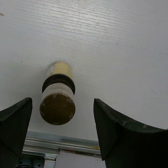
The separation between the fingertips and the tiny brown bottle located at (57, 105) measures 45 millimetres.
